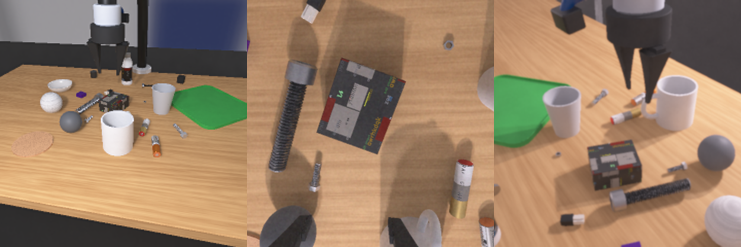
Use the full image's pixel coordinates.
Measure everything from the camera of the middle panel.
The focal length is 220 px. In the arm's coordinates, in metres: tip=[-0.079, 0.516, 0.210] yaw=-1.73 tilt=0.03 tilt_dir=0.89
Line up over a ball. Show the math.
Ball: at (281, 223)
Going straight down, the gripper lands at: (363, 142)
Error right in the picture ≈ -0.082 m
Error up in the picture ≈ -0.076 m
Picture right, in the arm's axes = (cos(yaw), sin(yaw)) = (cos(-1.73), sin(-1.73)) = (-0.159, -0.987)
Picture up, in the arm's axes = (-sin(yaw), cos(yaw)) = (0.987, -0.159)
Move = error right × picture right + error up × picture up = -0.082 × (-0.159, -0.987) + (-0.076) × (0.987, -0.159) = (-0.062, 0.093) m
Target = tip + move = (-0.079, 0.516) + (-0.062, 0.093) = (-0.141, 0.609) m
Distance to move = √((-0.062)² + 0.093²) = 0.112 m
Lined up before moving (within 0.02 m)? 0.112 ≥ 0.02, so no
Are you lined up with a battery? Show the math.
Battery: at (461, 188)
Going straight down, the gripper lands at: (363, 142)
Error right in the picture ≈ 0.111 m
Error up in the picture ≈ -0.044 m
Picture right, in the arm's axes = (cos(yaw), sin(yaw)) = (cos(-1.73), sin(-1.73)) = (-0.159, -0.987)
Picture up, in the arm's axes = (-sin(yaw), cos(yaw)) = (0.987, -0.159)
Move = error right × picture right + error up × picture up = 0.111 × (-0.159, -0.987) + (-0.044) × (0.987, -0.159) = (-0.061, -0.103) m
Target = tip + move = (-0.079, 0.516) + (-0.061, -0.103) = (-0.140, 0.413) m
Distance to move = √((-0.061)² + (-0.103)²) = 0.120 m
Lined up (within 0.02 m)? 0.120 ≥ 0.02, so no
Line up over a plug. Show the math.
Plug: at (314, 5)
Going straight down, the gripper lands at: (363, 142)
Error right in the picture ≈ -0.053 m
Error up in the picture ≈ 0.149 m
Picture right, in the arm's axes = (cos(yaw), sin(yaw)) = (cos(-1.73), sin(-1.73)) = (-0.159, -0.987)
Picture up, in the arm's axes = (-sin(yaw), cos(yaw)) = (0.987, -0.159)
Move = error right × picture right + error up × picture up = -0.053 × (-0.159, -0.987) + 0.149 × (0.987, -0.159) = (0.155, 0.029) m
Target = tip + move = (-0.079, 0.516) + (0.155, 0.029) = (0.076, 0.545) m
Distance to move = √(0.155² + 0.029²) = 0.158 m
Lined up before moving (within 0.02 m)? 0.158 ≥ 0.02, so no
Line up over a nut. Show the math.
Nut: at (451, 45)
Going straight down, the gripper lands at: (363, 142)
Error right in the picture ≈ 0.092 m
Error up in the picture ≈ 0.113 m
Picture right, in the arm's axes = (cos(yaw), sin(yaw)) = (cos(-1.73), sin(-1.73)) = (-0.159, -0.987)
Picture up, in the arm's axes = (-sin(yaw), cos(yaw)) = (0.987, -0.159)
Move = error right × picture right + error up × picture up = 0.092 × (-0.159, -0.987) + 0.113 × (0.987, -0.159) = (0.097, -0.109) m
Target = tip + move = (-0.079, 0.516) + (0.097, -0.109) = (0.018, 0.407) m
Distance to move = √(0.097² + (-0.109)²) = 0.146 m
Lined up before moving (within 0.02 m)? 0.146 ≥ 0.02, so no
